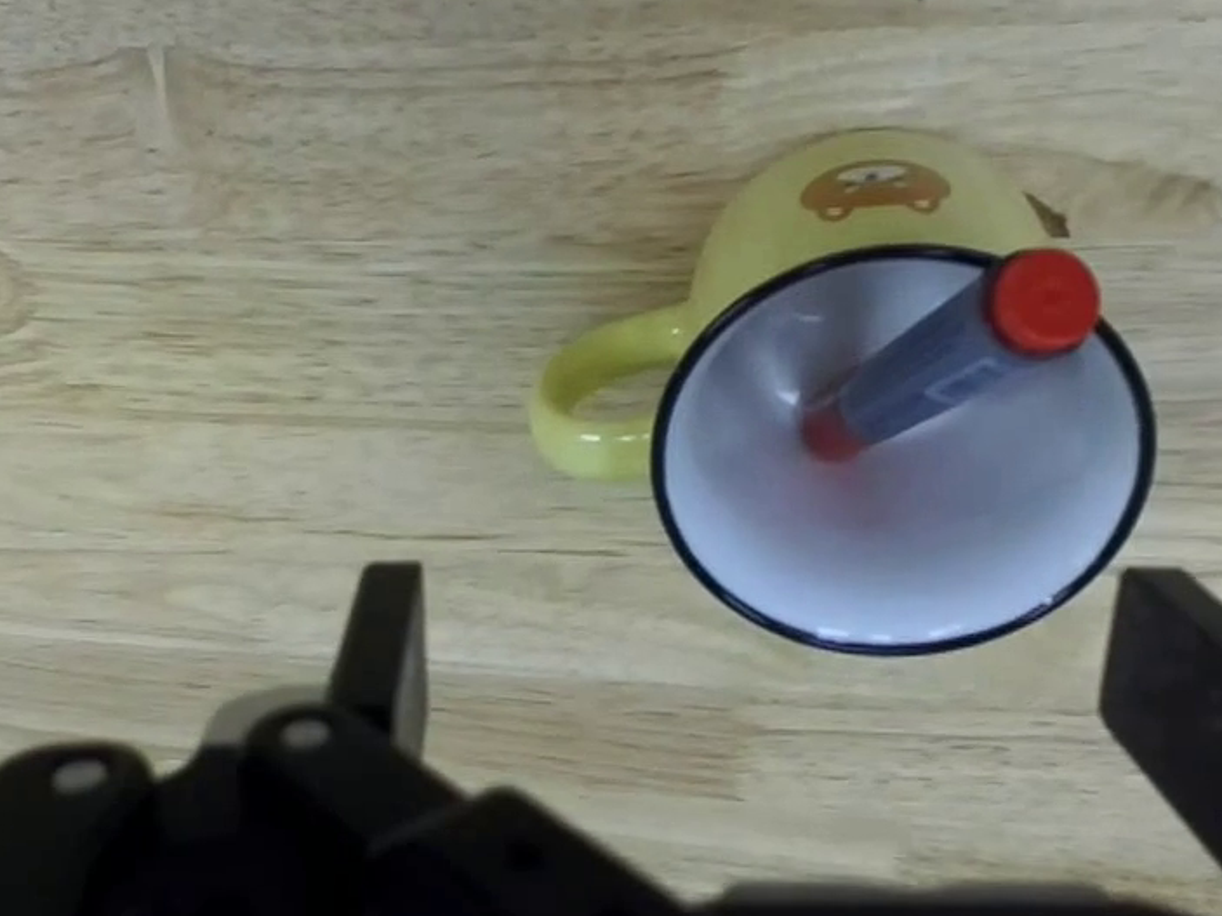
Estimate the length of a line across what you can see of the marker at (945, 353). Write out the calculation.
True size ≈ 1.8 cm
Endpoints: (927, 315), (967, 398)
Size in pixels = √((967 - 927)² + (398 - 315)²) = 92 px
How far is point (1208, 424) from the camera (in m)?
0.336
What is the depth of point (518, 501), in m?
0.386
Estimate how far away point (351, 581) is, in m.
0.415
